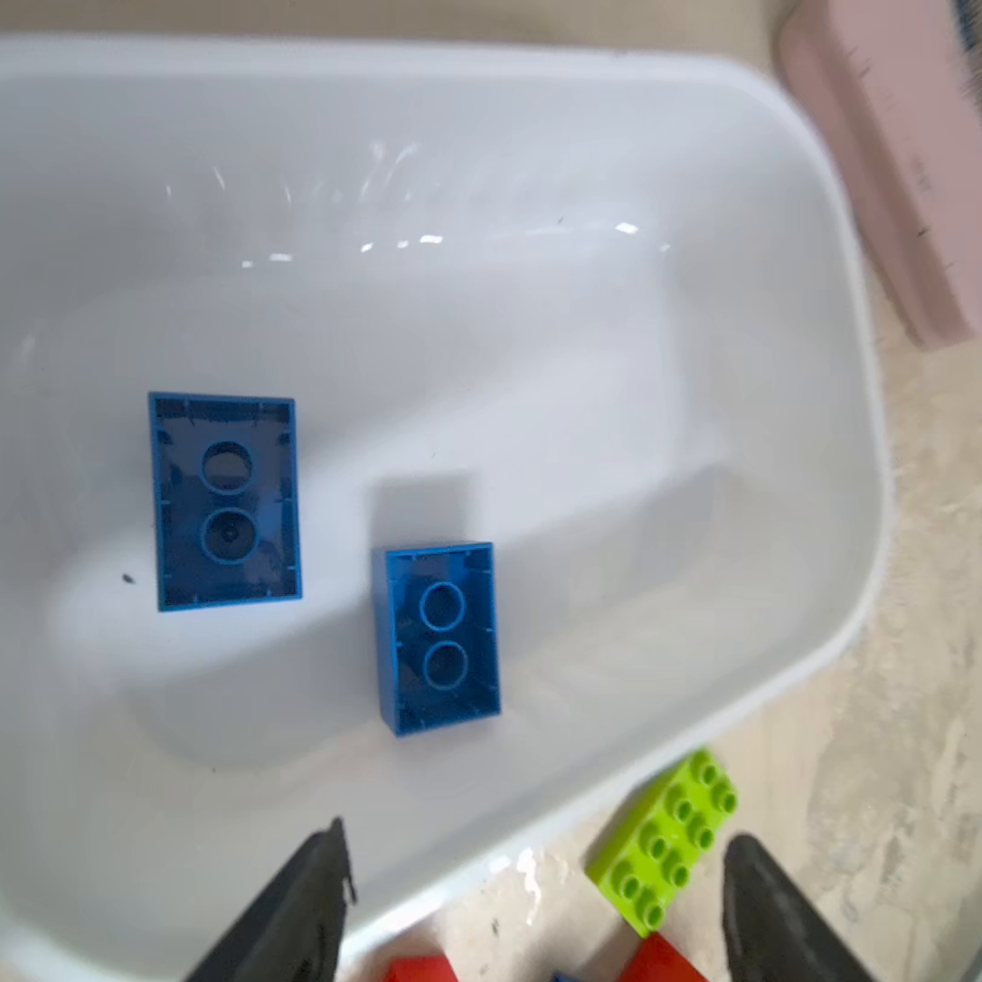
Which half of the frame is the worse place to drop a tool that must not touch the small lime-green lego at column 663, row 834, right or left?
right
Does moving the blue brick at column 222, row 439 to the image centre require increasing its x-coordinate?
yes
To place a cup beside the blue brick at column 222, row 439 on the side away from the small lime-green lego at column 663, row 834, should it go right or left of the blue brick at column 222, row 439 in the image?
left
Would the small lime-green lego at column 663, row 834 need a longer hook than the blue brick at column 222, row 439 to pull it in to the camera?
yes
